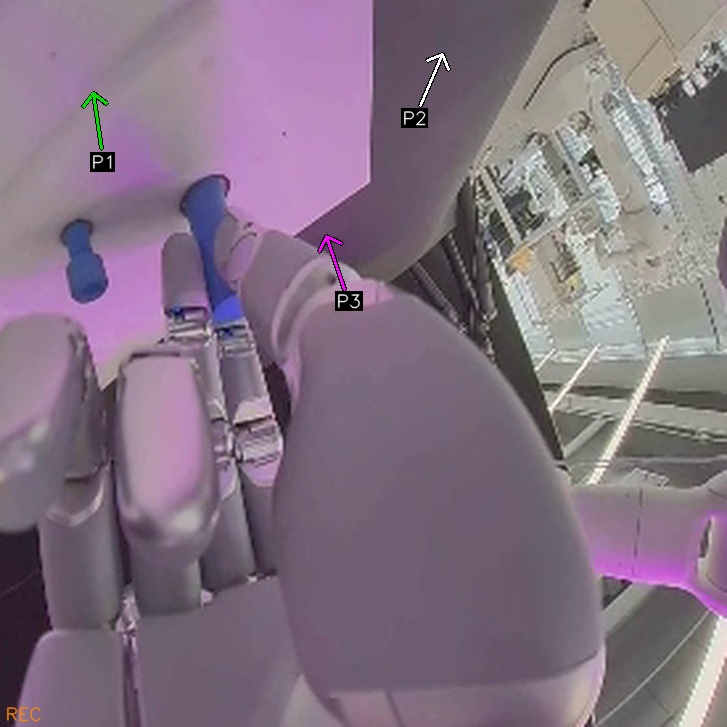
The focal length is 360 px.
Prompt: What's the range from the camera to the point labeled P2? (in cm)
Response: About 15.2cm.

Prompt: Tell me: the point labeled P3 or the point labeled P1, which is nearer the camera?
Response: The point labeled P1.

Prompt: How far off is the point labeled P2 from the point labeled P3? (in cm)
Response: About 14.2cm.

